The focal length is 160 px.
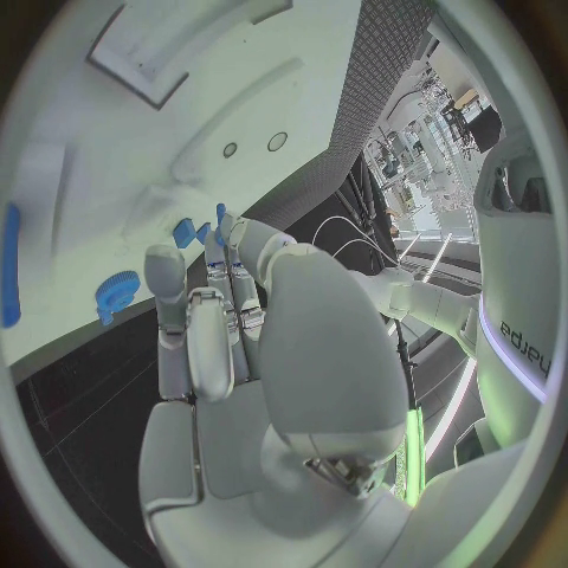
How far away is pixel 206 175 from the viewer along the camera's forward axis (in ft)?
0.40

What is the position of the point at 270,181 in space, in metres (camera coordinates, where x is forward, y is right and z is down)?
(0.212, -0.012, -0.118)

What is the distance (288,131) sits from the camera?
5.24 inches

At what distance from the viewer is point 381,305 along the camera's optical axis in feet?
1.24

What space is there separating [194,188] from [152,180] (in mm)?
44

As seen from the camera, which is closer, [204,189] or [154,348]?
[204,189]

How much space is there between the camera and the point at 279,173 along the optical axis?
20.6 cm

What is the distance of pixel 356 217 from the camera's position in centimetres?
61.9

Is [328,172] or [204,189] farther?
[328,172]

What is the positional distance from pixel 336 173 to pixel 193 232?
1.254 ft

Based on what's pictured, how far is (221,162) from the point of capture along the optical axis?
118 mm

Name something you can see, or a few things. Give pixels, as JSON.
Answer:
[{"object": "long blue bar", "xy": [10, 264]}]

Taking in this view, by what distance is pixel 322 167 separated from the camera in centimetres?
28.3

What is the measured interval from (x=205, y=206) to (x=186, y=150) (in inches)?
2.91

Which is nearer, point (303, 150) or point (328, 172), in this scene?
point (303, 150)

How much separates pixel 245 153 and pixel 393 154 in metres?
3.43

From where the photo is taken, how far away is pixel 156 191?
9.4 centimetres

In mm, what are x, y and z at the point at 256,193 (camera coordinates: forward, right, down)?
(215, -32, -105)
